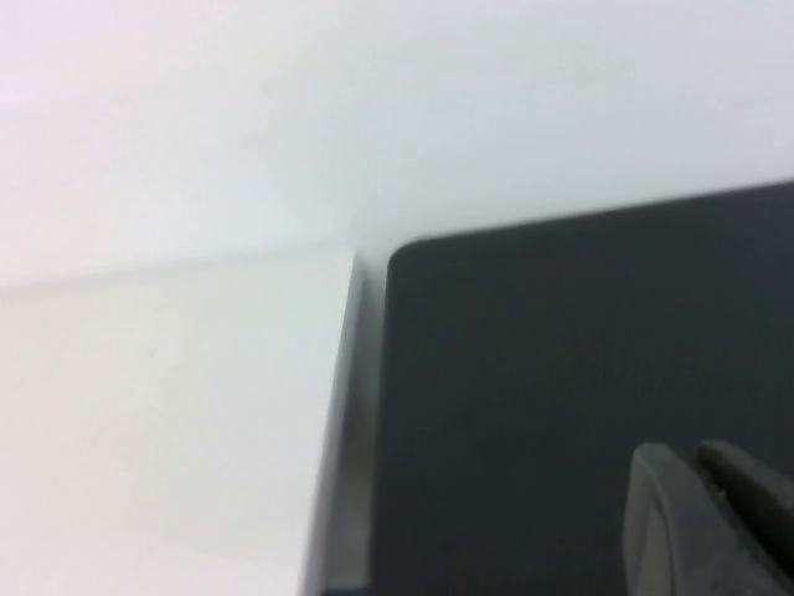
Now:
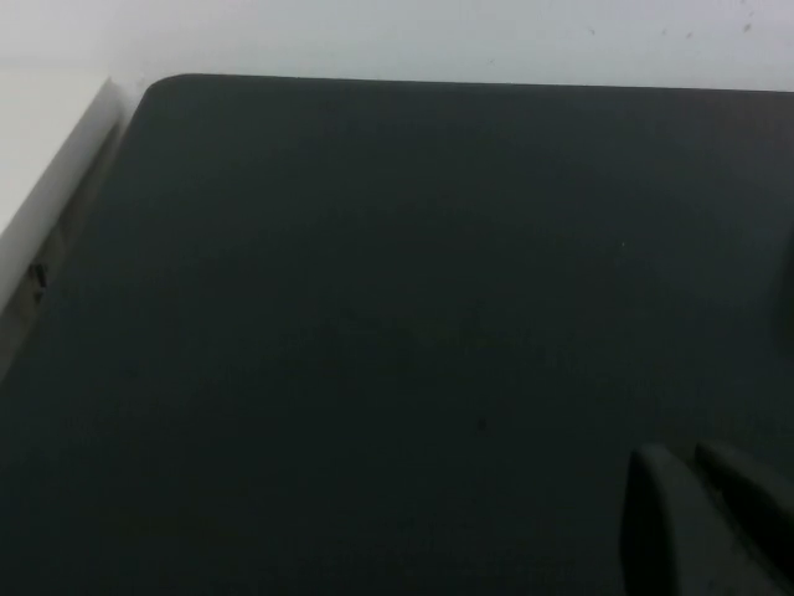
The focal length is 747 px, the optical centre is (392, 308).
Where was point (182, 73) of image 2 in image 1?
[411, 237]
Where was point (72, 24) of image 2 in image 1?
[323, 215]
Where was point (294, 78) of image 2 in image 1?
[502, 224]
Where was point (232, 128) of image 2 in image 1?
[463, 290]
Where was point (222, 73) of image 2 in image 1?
[441, 227]
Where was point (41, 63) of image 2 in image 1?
[303, 246]
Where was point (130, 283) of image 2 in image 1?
[425, 460]
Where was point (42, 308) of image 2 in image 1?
[371, 491]
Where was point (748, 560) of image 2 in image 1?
on the gripper
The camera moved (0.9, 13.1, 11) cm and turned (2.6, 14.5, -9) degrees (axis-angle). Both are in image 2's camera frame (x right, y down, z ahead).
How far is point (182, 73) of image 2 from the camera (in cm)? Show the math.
In image 1: (411, 237)
Lens distortion: small
Without the rotation = (411, 237) rotated by (-2.6, -14.5, 9) degrees = (229, 259)
Disparity in y = 259 − 73 = 186 px
Pixels from centre = 259 − 308 = -49 px
Depth = (focal length × move down − pixels from centre × move ahead) / disparity = (747 × 13.1 − (-49) × 11) / 186 = (9785.7 − (-539)) / 186 = 10324.7 / 186 = 55.5 cm
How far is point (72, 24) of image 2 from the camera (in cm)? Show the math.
In image 1: (323, 215)
Lens distortion: small
Without the rotation = (323, 215) rotated by (-2.6, -14.5, 9) degrees = (139, 220)
Disparity in y = 220 − 24 = 196 px
Pixels from centre = 220 − 308 = -88 px
Depth = (focal length × move down − pixels from centre × move ahead) / disparity = (747 × 13.1 − (-88) × 11) / 196 = (9785.7 − (-968)) / 196 = 10753.7 / 196 = 54.9 cm
